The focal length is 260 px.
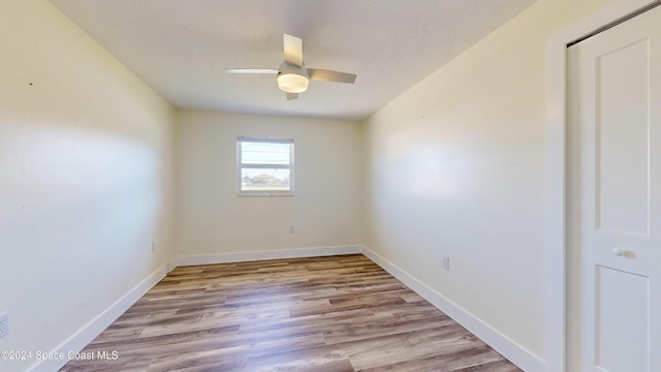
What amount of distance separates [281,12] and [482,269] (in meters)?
2.29

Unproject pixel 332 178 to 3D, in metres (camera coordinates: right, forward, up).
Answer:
(0.03, 4.39, 0.13)

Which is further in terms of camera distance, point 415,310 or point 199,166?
point 199,166

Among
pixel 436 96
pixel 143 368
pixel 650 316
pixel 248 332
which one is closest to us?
pixel 650 316

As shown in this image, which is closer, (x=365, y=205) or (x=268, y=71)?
(x=268, y=71)

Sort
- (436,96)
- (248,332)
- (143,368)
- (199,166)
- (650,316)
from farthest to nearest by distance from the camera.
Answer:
1. (199,166)
2. (436,96)
3. (248,332)
4. (143,368)
5. (650,316)

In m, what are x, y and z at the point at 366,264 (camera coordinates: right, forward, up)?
(0.52, 3.89, -1.15)

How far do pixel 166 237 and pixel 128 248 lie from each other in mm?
995

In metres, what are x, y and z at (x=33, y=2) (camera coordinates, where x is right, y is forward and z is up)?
(-1.65, 1.46, 1.02)

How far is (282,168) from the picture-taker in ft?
14.0

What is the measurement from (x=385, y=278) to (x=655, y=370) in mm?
2265

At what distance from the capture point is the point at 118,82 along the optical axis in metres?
2.29

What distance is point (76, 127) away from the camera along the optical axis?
1.80 metres

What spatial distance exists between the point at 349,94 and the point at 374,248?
2.27 meters

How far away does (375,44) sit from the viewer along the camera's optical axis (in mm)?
2045

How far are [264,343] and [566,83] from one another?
2.51 metres

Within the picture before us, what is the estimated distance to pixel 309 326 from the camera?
7.11 feet

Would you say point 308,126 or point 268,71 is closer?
point 268,71

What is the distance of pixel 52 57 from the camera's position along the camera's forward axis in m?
1.59

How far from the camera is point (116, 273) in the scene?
227cm

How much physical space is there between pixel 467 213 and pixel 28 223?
113 inches

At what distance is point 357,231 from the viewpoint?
4.50 m

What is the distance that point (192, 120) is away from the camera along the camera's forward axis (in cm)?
384
